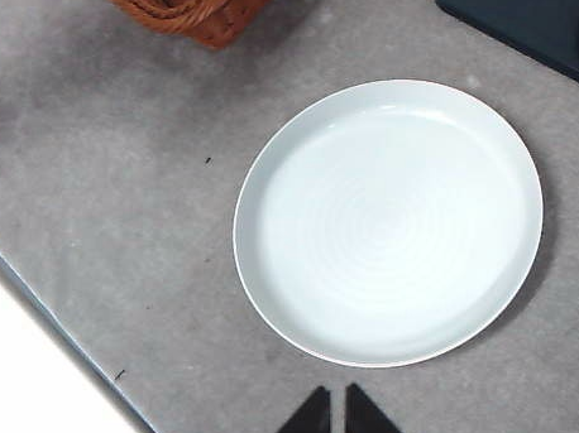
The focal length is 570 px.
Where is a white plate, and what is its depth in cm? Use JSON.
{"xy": [388, 230], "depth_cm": 35.1}
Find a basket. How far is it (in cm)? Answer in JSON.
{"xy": [200, 3], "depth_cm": 38.1}
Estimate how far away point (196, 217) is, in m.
0.395
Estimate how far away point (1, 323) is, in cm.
40.6
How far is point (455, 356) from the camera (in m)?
0.320
